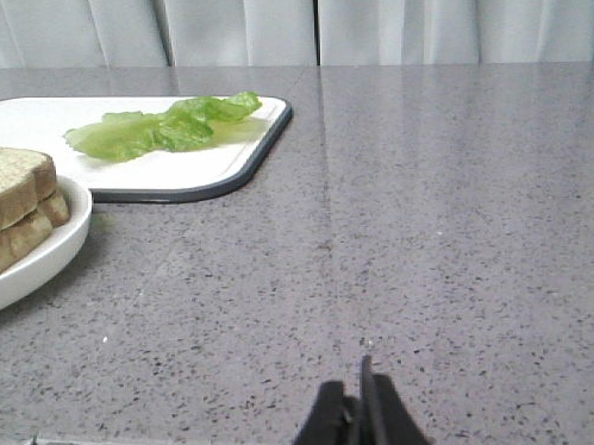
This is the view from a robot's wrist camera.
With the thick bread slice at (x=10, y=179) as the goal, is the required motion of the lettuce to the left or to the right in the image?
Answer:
left
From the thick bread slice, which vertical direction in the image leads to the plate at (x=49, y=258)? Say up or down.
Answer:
down
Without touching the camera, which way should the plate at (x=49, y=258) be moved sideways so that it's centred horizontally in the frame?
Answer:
right
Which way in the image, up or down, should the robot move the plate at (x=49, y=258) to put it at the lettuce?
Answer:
up
